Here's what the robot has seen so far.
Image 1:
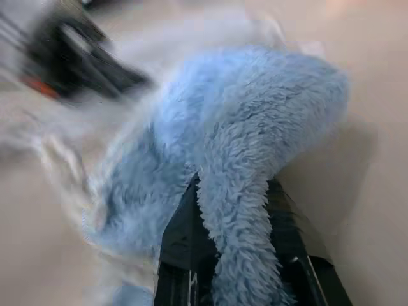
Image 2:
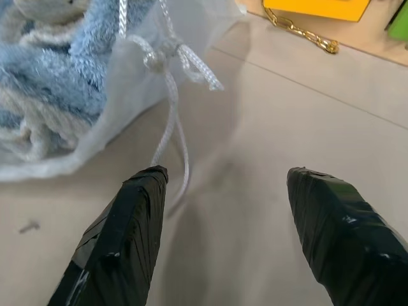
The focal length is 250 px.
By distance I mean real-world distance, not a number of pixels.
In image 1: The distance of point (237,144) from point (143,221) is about 5 centimetres.
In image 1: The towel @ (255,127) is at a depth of 7 centimetres.
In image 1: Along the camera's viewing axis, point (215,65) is 10 centimetres out.
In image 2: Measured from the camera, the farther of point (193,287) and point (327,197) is point (193,287).
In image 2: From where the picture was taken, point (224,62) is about 22 centimetres away.
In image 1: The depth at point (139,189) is 10 centimetres.
